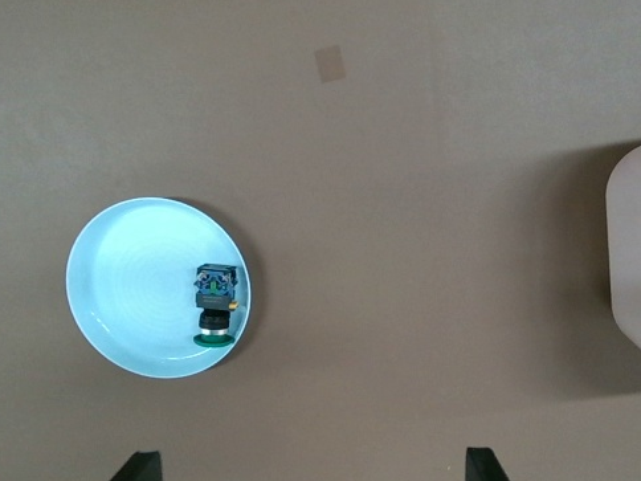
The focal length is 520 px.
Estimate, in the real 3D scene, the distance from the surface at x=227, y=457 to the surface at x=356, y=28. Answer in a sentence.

The distance is about 46.3 cm.

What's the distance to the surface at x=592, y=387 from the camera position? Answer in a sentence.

The camera is 50.9 cm from the surface at x=592, y=387.

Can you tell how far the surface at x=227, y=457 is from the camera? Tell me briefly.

56.1 cm, roughly.

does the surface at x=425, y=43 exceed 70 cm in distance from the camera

No.

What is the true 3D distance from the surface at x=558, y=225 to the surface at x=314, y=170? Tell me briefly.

About 24.3 cm.

